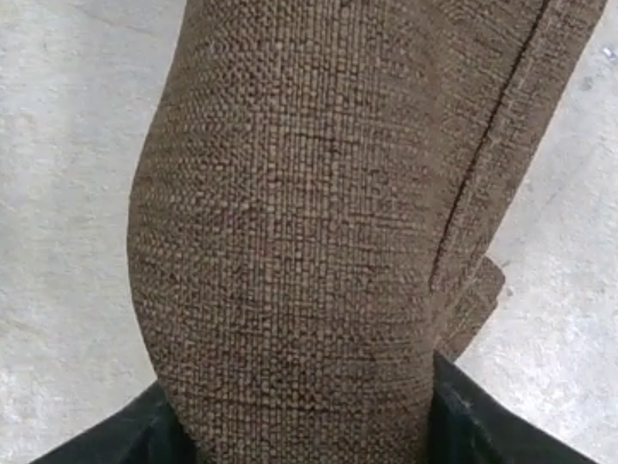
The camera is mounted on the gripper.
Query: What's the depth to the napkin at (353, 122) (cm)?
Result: 10.6 cm
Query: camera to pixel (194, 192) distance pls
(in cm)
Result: 10.5 cm
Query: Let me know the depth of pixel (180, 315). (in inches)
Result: 4.1 in
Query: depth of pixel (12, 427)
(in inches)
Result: 6.5 in
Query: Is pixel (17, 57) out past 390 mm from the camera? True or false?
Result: false
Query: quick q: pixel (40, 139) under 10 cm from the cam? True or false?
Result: false
